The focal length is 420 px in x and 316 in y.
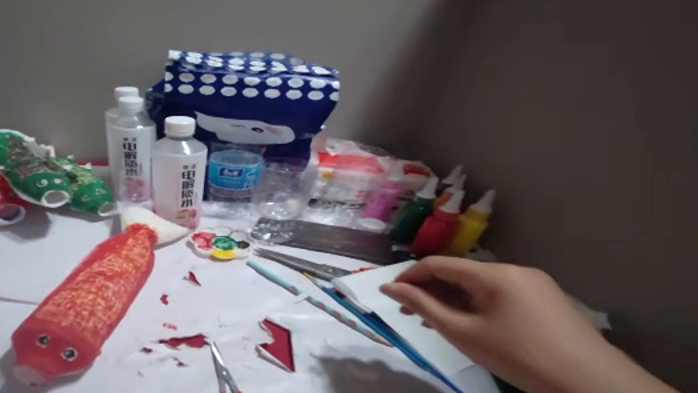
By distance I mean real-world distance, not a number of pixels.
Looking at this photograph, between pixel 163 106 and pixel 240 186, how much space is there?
7.68 inches

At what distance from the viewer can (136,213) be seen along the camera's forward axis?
435mm

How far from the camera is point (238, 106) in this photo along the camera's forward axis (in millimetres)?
493

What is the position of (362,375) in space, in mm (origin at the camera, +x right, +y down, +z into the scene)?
(9, 195, 363)

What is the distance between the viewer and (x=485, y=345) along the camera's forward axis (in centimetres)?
26.8

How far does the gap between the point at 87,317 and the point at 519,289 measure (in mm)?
278

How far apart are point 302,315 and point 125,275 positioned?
0.178 metres

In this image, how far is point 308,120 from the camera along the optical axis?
0.526 meters

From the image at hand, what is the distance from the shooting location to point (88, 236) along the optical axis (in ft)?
1.442

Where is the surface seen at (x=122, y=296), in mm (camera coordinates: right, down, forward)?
(-181, 112, 306)

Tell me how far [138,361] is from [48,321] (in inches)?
3.71

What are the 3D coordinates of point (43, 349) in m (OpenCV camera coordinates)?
(-0.199, 0.140, 0.228)

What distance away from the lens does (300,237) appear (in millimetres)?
559

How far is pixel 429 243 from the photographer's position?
566mm

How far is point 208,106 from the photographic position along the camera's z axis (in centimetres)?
48.6

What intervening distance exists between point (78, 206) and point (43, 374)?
0.306 m

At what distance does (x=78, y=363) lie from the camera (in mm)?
248
